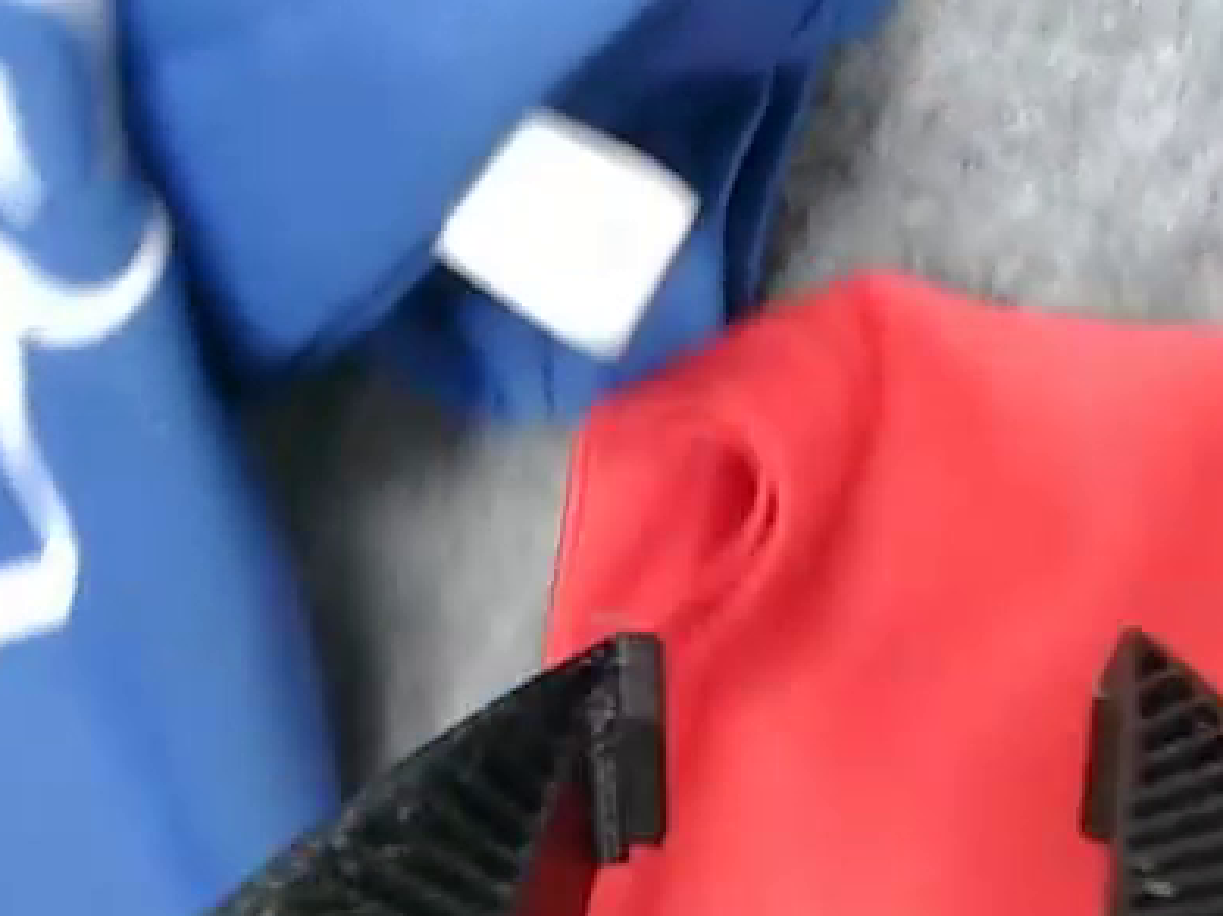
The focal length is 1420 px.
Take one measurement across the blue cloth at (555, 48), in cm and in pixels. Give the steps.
Actual size ≈ 5.8 cm
Edges: (132, 48), (830, 48)
Apparent size = 830 - 132 = 698 px
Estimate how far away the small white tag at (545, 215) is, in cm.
10.5
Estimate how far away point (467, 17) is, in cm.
10.0
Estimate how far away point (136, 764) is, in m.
0.134
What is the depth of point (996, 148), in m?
0.147
